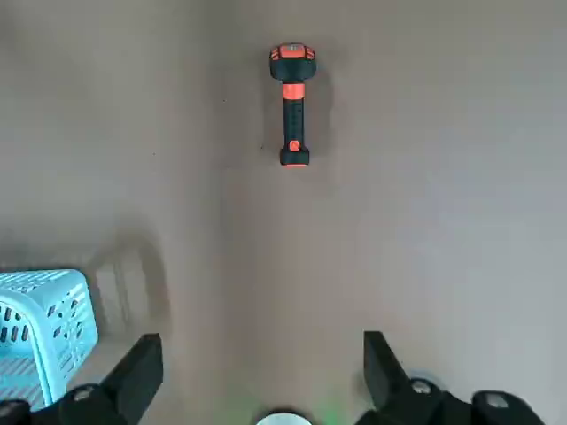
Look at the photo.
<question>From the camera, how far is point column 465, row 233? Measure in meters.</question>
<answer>Roughly 0.632 m</answer>
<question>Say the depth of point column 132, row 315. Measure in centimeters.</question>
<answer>Roughly 68.2 cm</answer>
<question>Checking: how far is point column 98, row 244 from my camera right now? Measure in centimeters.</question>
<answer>Roughly 64.8 cm</answer>
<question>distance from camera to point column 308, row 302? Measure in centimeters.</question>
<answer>Roughly 67.0 cm</answer>
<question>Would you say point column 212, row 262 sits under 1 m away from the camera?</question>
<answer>Yes</answer>
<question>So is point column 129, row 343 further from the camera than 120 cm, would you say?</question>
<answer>No</answer>
